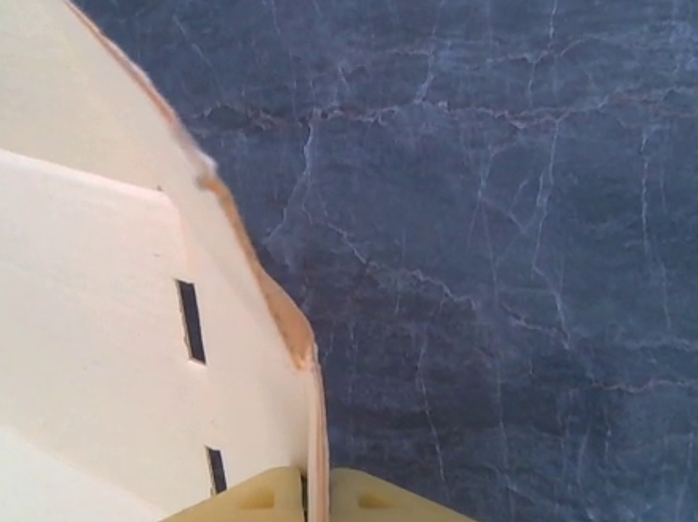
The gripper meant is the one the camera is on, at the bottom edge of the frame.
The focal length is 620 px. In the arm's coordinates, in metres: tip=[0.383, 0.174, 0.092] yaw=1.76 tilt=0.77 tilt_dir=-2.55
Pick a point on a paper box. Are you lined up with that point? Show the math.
Paper box: pixel (16, 306)
Spot straight below the gripper: (424, 466)
Gap right in the picture: about -0.091 m
Gap up in the picture: about 0.040 m
Picture right, in the arm's axes = (cos(yaw), sin(yaw)) = (cos(1.76), sin(1.76)) = (-0.188, 0.982)
Picture up, in the arm's axes = (-sin(yaw), cos(yaw)) = (-0.982, -0.188)
Move = gap right * picture right + gap up * picture up = -0.091 * (-0.188, 0.982) + 0.040 * (-0.982, -0.188) = (-0.022, -0.097) m
Target = tip + move = (0.383, 0.174) + (-0.022, -0.097) = (0.361, 0.077) m
Distance to move = sqrt((-0.022)^2 + (-0.097)^2) = 0.099 m
Lined up (within 0.02 m)? 0.099 >= 0.02, so no
